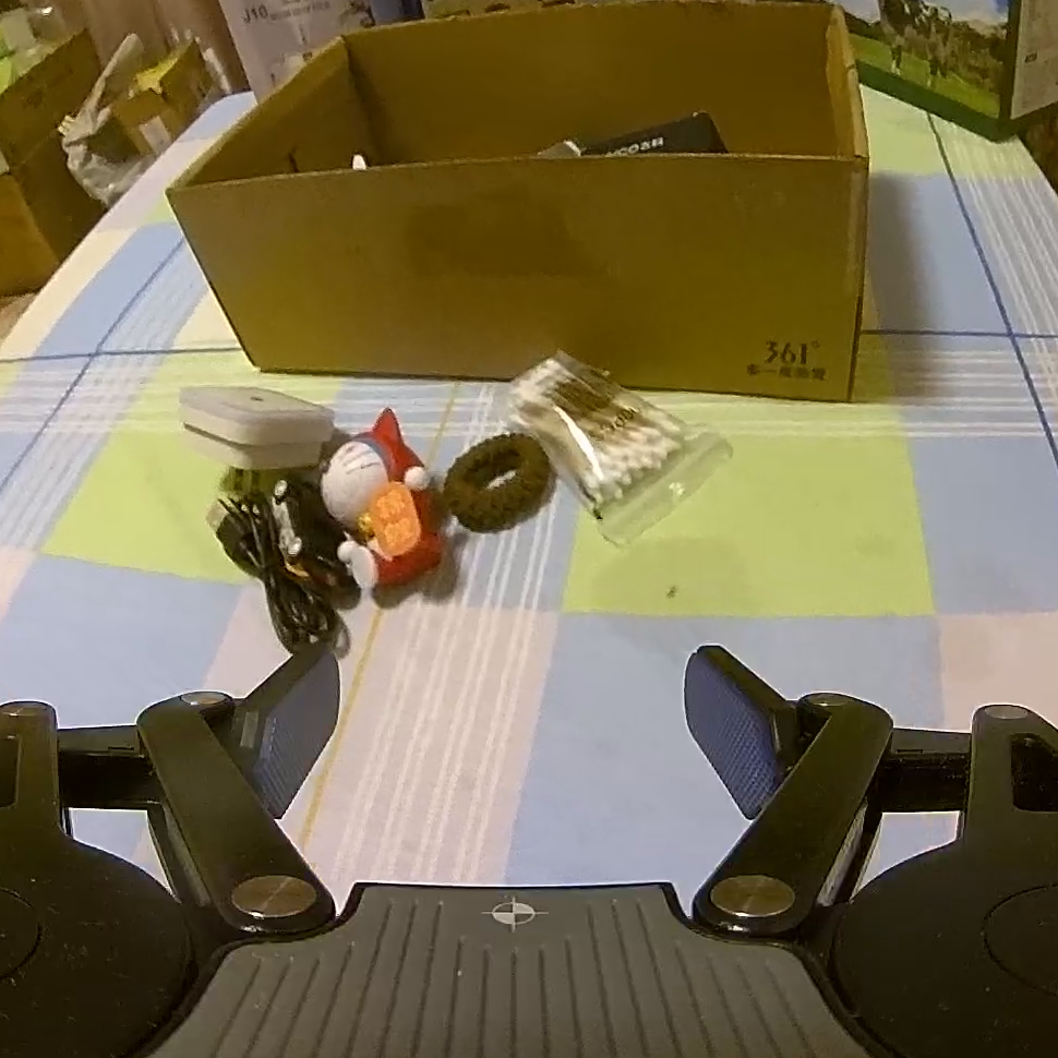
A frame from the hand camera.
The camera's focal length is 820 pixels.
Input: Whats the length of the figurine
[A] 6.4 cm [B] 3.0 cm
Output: [A] 6.4 cm
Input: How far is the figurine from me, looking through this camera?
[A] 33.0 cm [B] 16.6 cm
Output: [A] 33.0 cm
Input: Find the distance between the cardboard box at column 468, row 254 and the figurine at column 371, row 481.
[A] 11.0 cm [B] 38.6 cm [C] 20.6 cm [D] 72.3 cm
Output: [A] 11.0 cm
